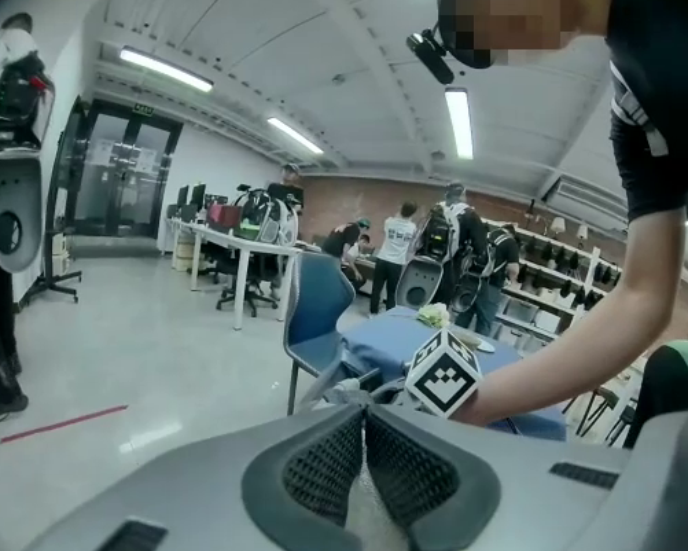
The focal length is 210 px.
Operator: Hey, which is nearer the camera, the spot at pixel x=246, y=125 or the spot at pixel x=359, y=364? Return JSON.
Robot: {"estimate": "spot at pixel x=359, y=364"}
Operator: Estimate the camera's range to the spot at pixel x=231, y=129. [cm] Return JSON.
Robot: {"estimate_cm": 371}
Operator: How much distance separates the camera from the spot at pixel x=250, y=155 in cm? Return JSON.
Robot: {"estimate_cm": 447}
Operator: How far away does the spot at pixel x=293, y=153 sit from the point where this was shot in cm? Return JSON.
Robot: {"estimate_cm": 447}
